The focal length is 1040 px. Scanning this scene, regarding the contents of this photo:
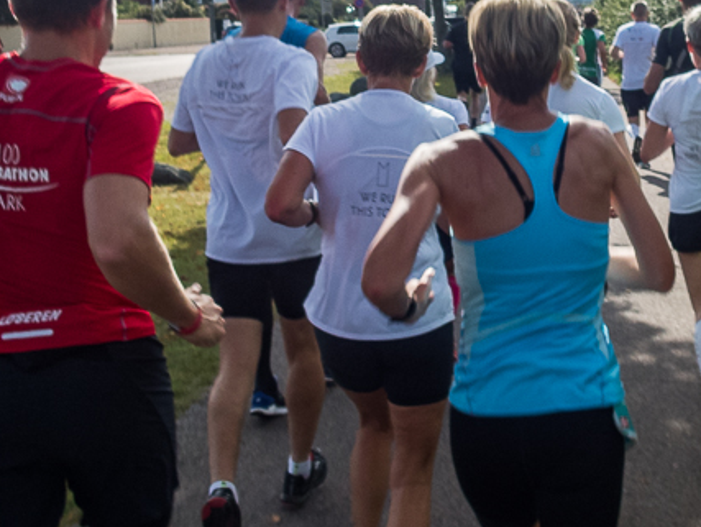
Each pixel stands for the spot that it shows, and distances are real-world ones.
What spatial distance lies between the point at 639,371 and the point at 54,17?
4588 mm

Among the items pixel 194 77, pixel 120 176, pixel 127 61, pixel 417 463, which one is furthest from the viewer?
pixel 127 61

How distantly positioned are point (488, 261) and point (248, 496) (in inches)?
105

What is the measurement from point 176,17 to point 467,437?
8176 cm

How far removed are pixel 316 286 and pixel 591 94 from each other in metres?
1.81

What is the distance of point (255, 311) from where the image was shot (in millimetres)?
4343

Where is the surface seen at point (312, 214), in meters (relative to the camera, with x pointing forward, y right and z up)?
(3.57, -0.12, 0.17)

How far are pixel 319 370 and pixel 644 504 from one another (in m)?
1.50

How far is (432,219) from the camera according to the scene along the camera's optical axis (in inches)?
94.1

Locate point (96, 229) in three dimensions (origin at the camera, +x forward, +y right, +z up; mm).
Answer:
(2348, -536, 79)

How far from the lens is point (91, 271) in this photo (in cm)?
248

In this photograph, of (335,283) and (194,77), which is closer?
(335,283)

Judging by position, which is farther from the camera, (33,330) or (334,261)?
(334,261)

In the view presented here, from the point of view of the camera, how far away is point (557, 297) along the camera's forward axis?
2387mm

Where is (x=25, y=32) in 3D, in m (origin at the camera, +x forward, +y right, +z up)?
(2.46, -0.72, 0.53)

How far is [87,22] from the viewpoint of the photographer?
2.53m

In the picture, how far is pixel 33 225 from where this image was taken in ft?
7.98

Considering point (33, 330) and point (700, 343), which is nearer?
point (33, 330)

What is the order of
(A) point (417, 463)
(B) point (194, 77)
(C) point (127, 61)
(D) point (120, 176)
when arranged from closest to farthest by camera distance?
(D) point (120, 176) < (A) point (417, 463) < (B) point (194, 77) < (C) point (127, 61)

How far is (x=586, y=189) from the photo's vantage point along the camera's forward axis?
2.36m

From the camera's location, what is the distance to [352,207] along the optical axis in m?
3.44

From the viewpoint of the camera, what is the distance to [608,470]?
7.75 feet

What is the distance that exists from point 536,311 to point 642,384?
12.6 ft
